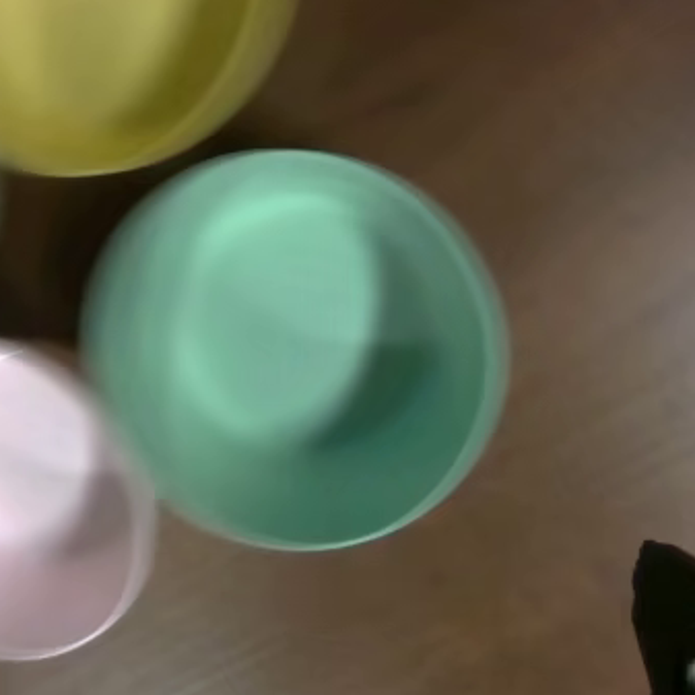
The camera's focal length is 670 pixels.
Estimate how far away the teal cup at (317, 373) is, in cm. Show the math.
Physical size ≈ 13.9 cm
Opposite edges: (189, 172), (410, 520)
Apparent size = √((410 - 189)² + (520 - 172)²) = 412 px
Distance from the camera = focal length × physical size / apparent size = 670 × 13.9 / 412 = 22.6 cm
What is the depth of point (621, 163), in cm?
20.5
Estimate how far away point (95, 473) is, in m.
0.267
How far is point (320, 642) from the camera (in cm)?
26.8
